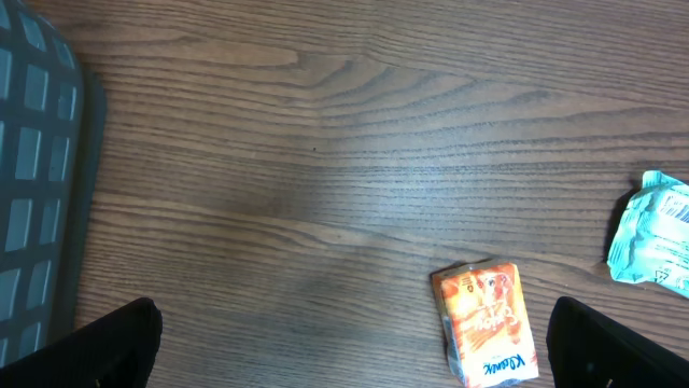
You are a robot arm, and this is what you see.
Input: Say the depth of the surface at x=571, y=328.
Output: 3.2 in
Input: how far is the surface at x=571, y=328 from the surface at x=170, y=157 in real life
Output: 10.0 in
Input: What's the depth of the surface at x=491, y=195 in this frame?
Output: 10.0 in
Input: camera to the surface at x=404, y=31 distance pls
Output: 10.1 in
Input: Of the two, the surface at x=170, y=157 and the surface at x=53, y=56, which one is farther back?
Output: The surface at x=170, y=157
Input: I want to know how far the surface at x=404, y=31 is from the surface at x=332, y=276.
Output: 7.3 in
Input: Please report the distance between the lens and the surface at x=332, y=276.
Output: 9.9 in
